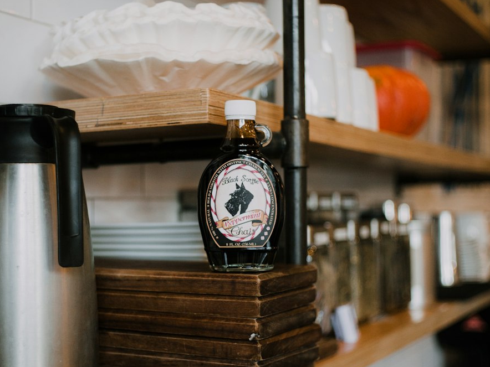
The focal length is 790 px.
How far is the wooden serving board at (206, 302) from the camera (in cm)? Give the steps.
Edges: (98, 306), (313, 302)
True span ≈ 23.1 cm
Apparent span = √((313 − 98)² + (306 − 302)²) = 215 px
Depth = focal length × true span ÷ apparent span = 790 × 23.1 ÷ 215 = 84.9 cm
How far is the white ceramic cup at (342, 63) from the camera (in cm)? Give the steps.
Edges: (334, 4), (347, 123)
True span ≈ 20.1 cm
Apparent span = √((347 − 334)² + (123 − 4)²) = 120 px
Depth = focal length × true span ÷ apparent span = 790 × 20.1 ÷ 120 = 132.3 cm
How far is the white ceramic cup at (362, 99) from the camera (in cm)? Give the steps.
Edges: (363, 69), (366, 128)
True span ≈ 10.4 cm
Apparent span = √((366 − 363)² + (128 − 69)²) = 59 px
Depth = focal length × true span ÷ apparent span = 790 × 10.4 ÷ 59 = 139.3 cm
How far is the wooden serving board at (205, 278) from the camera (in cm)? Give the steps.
Edges: (95, 275), (315, 282)
True span ≈ 24.0 cm
Apparent span = √((315 − 95)² + (282 − 275)²) = 220 px
Depth = focal length × true span ÷ apparent span = 790 × 24.0 ÷ 220 = 86.2 cm
